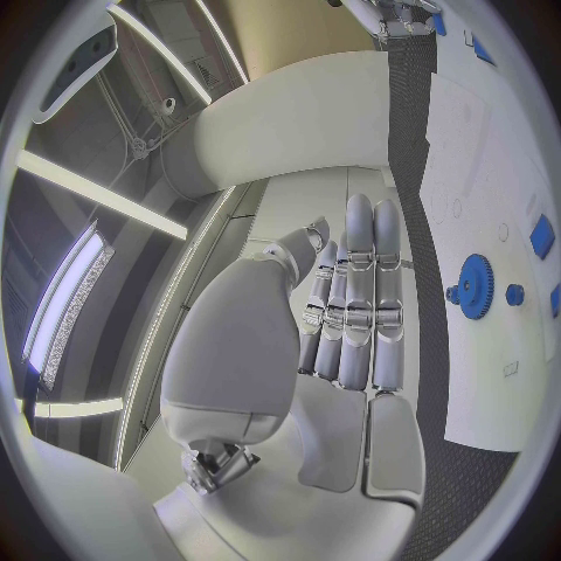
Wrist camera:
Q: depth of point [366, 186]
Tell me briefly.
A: Point [366, 186] lies at roughly 1.51 meters from the camera.
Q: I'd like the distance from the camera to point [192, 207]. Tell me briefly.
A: The z-distance from the camera to point [192, 207] is 1.87 meters.
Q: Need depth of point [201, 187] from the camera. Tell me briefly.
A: The estimated depth of point [201, 187] from the camera is 1.59 meters.
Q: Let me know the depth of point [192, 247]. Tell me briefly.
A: The distance from the camera to point [192, 247] is 1.52 meters.
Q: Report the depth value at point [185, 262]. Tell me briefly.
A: Seen from the camera, point [185, 262] lies at a depth of 1.48 meters.
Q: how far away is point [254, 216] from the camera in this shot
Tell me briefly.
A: The distance from the camera to point [254, 216] is 1.93 meters.
